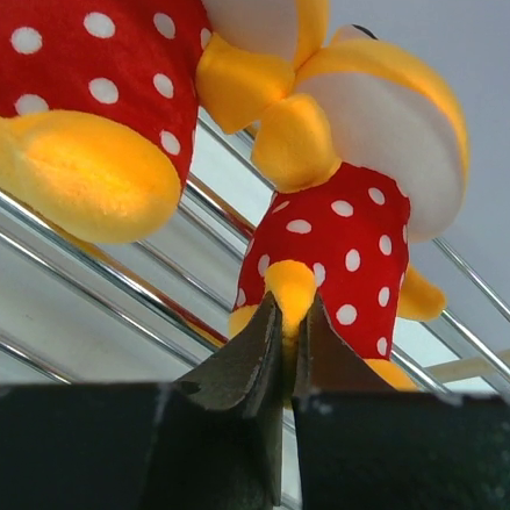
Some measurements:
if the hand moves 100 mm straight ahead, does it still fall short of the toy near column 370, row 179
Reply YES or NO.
NO.

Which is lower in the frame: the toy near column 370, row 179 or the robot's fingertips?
The robot's fingertips.

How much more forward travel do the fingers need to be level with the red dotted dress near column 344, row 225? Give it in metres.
About 0.026 m.

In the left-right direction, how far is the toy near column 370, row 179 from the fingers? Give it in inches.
Right by 1.0 in.

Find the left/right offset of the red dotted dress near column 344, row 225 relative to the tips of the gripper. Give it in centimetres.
Right by 1.5 cm.

